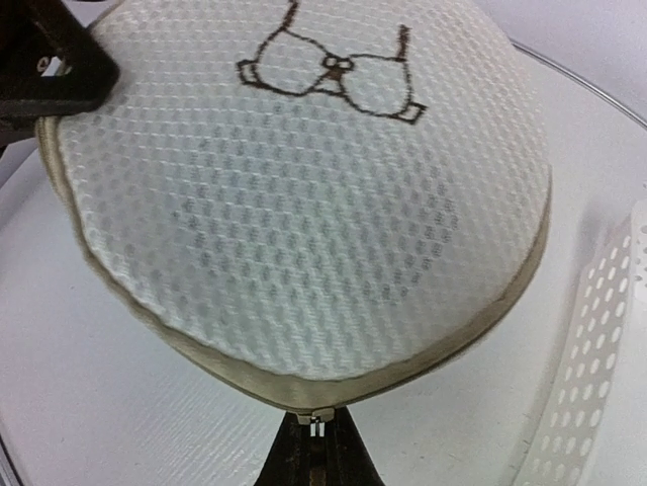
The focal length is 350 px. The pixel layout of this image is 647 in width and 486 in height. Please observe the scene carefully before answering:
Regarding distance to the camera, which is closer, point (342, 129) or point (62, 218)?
point (342, 129)

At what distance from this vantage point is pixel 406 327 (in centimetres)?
8.2

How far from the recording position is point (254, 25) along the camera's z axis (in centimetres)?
9.1

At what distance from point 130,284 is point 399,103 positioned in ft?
0.289

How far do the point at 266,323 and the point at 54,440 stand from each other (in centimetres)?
28.3

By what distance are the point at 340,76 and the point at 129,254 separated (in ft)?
0.248

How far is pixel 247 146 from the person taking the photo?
0.086 metres

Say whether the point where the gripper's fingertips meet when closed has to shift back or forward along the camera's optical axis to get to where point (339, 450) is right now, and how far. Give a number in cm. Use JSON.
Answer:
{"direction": "back", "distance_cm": 2.5}

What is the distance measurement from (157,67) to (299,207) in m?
0.060

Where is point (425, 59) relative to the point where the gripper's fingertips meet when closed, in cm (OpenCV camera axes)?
(3.5, -11.1, 0.4)

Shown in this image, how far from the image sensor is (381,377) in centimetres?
8.0

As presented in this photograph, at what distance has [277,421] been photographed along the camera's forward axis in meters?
0.200

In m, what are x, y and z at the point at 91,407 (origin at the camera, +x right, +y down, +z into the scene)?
(-0.177, 0.129, 0.214)

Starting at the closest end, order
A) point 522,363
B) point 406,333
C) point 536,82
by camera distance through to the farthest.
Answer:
point 406,333
point 522,363
point 536,82

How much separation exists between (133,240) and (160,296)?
1.6cm

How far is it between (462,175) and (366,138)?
29 mm

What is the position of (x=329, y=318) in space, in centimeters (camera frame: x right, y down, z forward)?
(0.3, 1.8, 8.2)

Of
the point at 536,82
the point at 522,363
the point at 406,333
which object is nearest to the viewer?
the point at 406,333

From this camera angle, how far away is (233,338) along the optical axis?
79 mm

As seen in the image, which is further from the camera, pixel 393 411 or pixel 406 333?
pixel 393 411

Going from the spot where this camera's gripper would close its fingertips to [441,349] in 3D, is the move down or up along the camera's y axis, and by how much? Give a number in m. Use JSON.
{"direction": "up", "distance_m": 0.024}

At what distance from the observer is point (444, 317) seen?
0.084 metres

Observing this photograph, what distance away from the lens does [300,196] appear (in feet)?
0.283

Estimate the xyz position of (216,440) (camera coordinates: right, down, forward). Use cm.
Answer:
(-6.5, 12.9, 19.8)

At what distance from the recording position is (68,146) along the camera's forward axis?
3.14 inches

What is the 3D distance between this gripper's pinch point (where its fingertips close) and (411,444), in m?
0.128

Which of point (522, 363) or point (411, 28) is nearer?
point (411, 28)
